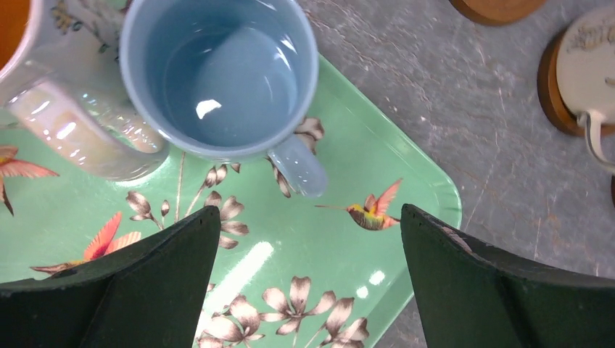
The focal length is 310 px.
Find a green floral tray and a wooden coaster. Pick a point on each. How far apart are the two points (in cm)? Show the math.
Green floral tray: at (310, 271), depth ≈ 25.3 cm
Wooden coaster: at (560, 116), depth ≈ 27.7 cm
Offset in the image plane ≈ 25.8 cm
Depth offset = 27.7 - 25.3 = 2.4 cm
Distance = sqrt(offset in the image plane^2 + depth offset^2) = sqrt(25.8^2 + 2.4^2) = 25.9 cm
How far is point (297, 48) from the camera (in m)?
0.161
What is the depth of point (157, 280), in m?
0.089
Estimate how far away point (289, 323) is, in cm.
25.4
